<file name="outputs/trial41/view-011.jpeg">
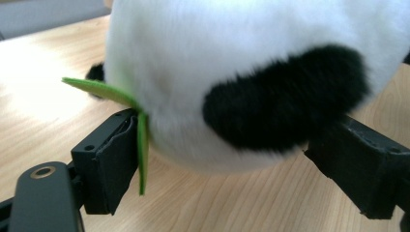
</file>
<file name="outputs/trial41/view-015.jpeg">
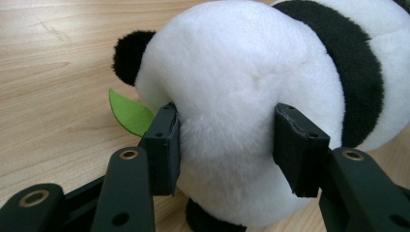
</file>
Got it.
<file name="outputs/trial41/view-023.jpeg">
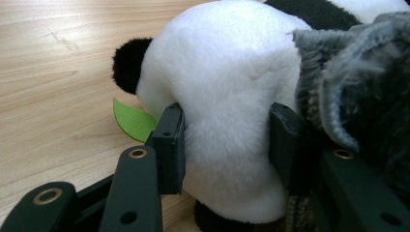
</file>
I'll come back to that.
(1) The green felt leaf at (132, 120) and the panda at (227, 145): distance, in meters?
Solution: 0.085m.
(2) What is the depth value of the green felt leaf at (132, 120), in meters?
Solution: 0.147m.
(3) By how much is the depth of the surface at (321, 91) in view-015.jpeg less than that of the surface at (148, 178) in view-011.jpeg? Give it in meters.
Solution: 0.079m.
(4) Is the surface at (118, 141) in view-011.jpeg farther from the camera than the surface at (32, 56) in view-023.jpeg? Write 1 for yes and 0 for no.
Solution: 0
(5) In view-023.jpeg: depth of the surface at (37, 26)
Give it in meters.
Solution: 0.184m.
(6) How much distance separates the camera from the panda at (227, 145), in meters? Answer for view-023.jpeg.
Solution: 0.088m.
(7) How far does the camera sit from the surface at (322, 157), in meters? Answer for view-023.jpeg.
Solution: 0.065m.
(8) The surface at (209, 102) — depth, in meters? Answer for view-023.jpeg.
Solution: 0.088m.
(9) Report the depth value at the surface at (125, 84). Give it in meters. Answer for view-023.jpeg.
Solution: 0.120m.
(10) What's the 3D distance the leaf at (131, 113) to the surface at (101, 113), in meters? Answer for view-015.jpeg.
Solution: 0.023m.
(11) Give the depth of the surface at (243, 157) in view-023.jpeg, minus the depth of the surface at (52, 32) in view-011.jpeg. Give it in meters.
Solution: -0.233m.
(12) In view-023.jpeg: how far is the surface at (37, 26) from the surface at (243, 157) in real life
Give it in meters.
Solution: 0.214m.
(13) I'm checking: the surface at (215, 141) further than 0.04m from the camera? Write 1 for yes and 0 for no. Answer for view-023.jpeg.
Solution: 1
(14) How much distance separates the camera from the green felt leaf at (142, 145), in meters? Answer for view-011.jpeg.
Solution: 0.091m.
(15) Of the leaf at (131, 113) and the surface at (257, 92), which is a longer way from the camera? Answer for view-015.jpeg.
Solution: The leaf at (131, 113).
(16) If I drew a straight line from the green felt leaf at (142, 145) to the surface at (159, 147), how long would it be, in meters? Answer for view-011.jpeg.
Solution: 0.007m.
